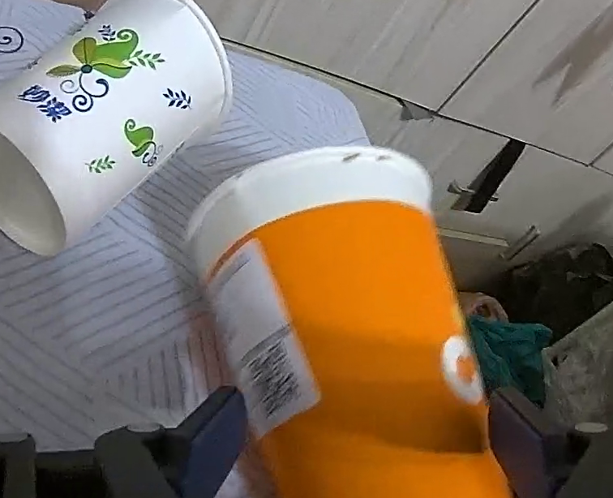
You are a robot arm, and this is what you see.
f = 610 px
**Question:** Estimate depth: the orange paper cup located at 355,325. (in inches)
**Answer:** 6.0

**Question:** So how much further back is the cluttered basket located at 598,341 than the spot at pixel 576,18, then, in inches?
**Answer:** 9.3

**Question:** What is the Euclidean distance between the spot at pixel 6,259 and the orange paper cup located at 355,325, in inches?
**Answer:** 4.6

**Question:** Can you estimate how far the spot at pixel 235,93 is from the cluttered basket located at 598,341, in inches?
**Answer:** 31.2

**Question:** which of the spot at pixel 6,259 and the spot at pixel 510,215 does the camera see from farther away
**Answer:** spot at pixel 510,215

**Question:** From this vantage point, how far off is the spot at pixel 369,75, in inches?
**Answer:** 25.9

